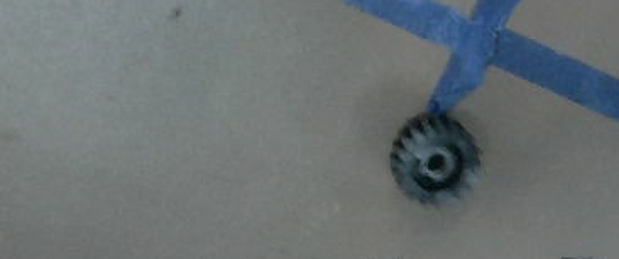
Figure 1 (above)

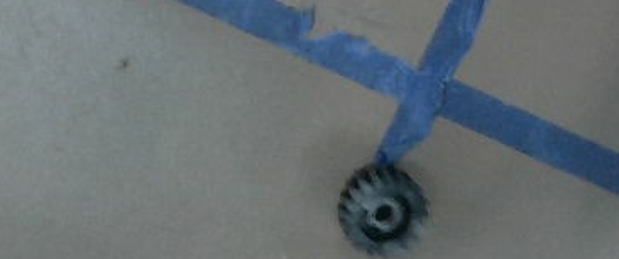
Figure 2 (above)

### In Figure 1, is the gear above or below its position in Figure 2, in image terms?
above

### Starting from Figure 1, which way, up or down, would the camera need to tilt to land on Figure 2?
up

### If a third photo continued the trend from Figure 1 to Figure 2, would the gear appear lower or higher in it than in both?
lower

